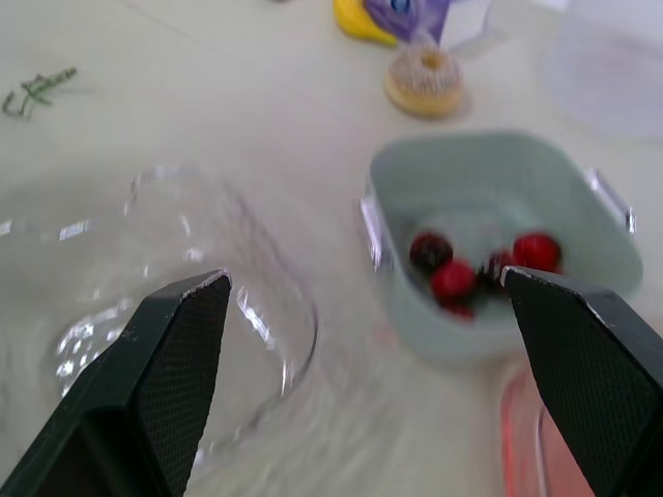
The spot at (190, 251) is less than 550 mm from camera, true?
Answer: yep
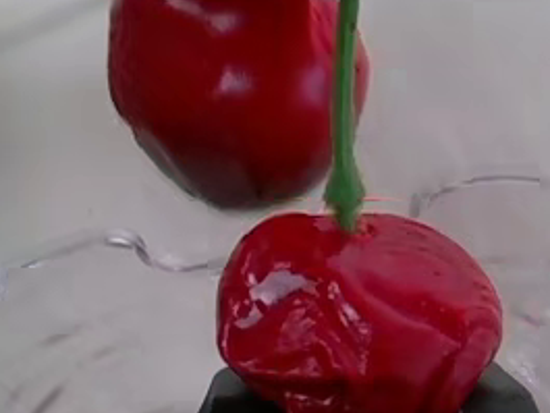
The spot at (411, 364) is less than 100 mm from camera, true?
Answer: yep
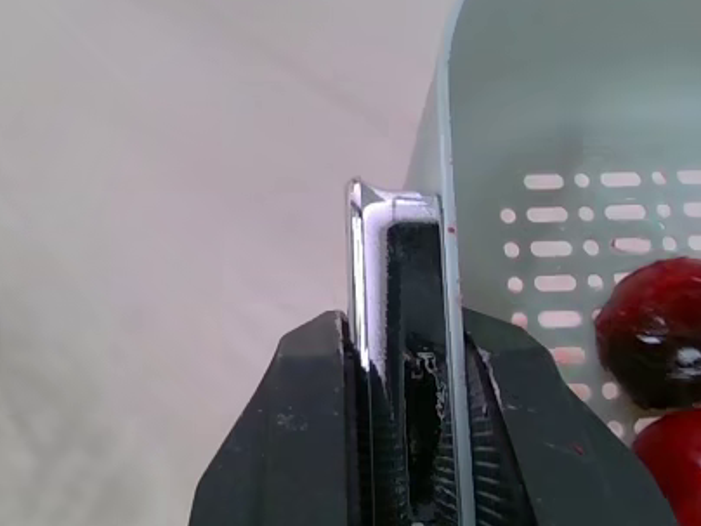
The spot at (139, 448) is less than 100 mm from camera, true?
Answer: nope
